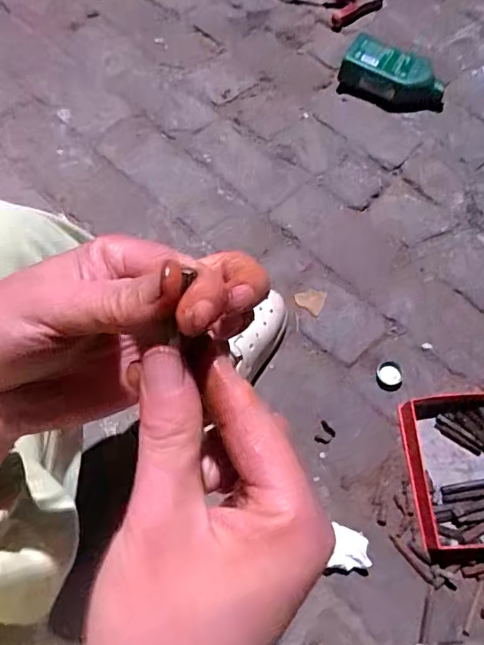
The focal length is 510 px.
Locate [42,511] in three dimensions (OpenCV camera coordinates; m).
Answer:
(-0.123, 0.117, 0.316)

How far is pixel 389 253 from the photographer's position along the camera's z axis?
0.916m

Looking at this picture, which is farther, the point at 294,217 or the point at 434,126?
the point at 434,126

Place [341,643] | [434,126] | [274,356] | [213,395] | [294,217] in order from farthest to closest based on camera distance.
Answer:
[434,126], [294,217], [274,356], [341,643], [213,395]

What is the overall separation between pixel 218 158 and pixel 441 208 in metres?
0.441

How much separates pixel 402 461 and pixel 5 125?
97.6 cm

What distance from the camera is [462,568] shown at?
700mm

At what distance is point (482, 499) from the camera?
0.728m

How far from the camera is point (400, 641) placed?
2.162 ft

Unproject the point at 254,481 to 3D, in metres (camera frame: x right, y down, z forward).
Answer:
(0.004, 0.052, 0.166)

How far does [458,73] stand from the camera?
1.137m

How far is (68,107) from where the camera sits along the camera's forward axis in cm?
104.6

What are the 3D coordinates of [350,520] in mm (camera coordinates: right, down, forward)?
(154, 283, 729)

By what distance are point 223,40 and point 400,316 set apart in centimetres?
77.6

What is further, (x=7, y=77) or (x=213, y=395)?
(x=7, y=77)

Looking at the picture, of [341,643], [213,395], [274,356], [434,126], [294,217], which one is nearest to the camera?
[213,395]

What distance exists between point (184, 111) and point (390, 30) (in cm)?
55.3

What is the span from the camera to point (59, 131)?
1.024 m

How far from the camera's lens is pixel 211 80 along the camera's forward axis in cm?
111.1

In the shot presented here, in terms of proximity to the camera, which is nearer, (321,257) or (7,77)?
(321,257)

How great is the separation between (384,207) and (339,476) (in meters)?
0.510

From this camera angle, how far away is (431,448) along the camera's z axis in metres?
0.768

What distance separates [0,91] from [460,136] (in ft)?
3.090
